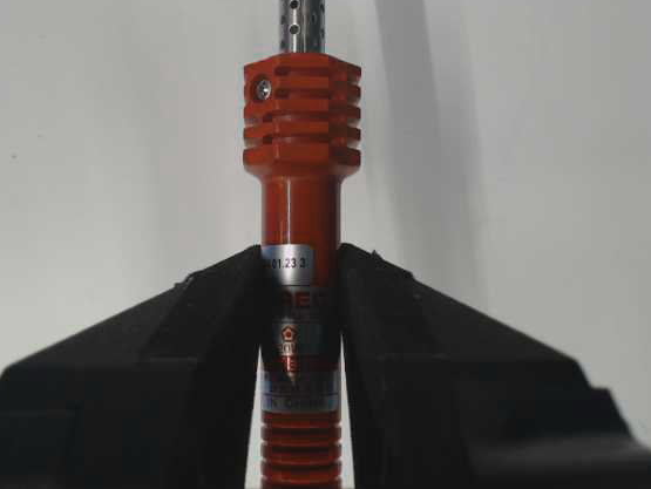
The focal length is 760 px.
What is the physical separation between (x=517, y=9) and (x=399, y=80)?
0.038 m

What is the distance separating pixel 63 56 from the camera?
20.4 centimetres

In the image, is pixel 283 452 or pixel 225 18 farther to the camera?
pixel 225 18

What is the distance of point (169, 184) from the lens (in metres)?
0.212

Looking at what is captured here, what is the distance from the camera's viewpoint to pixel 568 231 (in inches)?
8.84

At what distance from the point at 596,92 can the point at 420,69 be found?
5.1 centimetres

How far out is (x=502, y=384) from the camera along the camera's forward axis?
80 mm

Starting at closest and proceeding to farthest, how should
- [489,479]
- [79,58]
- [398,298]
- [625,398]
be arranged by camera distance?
[489,479] → [398,298] → [79,58] → [625,398]

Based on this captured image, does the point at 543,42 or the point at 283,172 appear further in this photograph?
the point at 543,42

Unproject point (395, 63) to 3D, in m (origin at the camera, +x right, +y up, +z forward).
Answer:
(0.020, 0.050, 0.212)

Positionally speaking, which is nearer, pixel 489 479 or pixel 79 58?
pixel 489 479

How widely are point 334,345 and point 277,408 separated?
0.67 inches

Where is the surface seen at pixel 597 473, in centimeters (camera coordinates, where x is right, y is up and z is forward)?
(2.5, -2.1, 7.0)

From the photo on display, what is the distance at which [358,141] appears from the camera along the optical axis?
0.517ft

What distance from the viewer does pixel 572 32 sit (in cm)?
21.6

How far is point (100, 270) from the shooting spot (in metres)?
0.214

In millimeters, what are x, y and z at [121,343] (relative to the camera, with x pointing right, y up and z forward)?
(-25, -12, 92)

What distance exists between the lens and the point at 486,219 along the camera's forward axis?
0.222 m

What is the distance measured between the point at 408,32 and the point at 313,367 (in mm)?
106

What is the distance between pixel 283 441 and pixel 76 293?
0.305ft

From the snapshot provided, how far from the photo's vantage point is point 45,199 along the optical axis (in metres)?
0.209

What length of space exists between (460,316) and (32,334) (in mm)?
152

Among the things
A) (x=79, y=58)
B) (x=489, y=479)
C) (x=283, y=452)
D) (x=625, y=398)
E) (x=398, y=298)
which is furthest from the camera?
(x=625, y=398)
